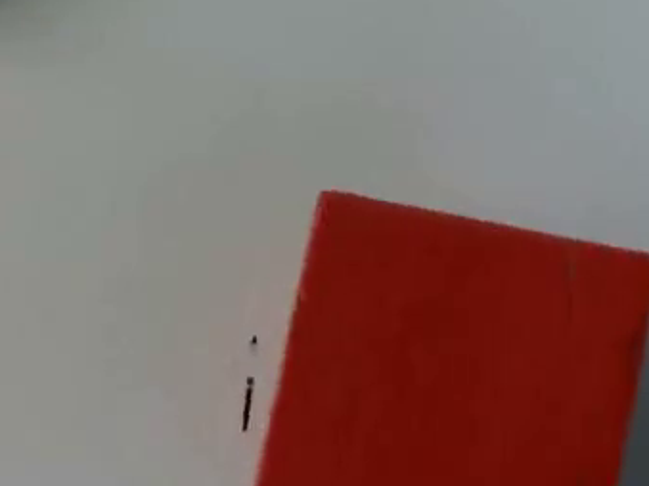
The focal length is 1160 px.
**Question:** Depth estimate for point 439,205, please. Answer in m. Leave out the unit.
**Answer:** 0.230

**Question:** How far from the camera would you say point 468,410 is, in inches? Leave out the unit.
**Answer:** 6.4

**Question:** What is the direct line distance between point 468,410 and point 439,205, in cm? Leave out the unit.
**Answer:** 7.4

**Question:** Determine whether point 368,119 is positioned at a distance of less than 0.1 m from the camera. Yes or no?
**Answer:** no

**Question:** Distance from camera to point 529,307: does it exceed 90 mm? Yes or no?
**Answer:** yes

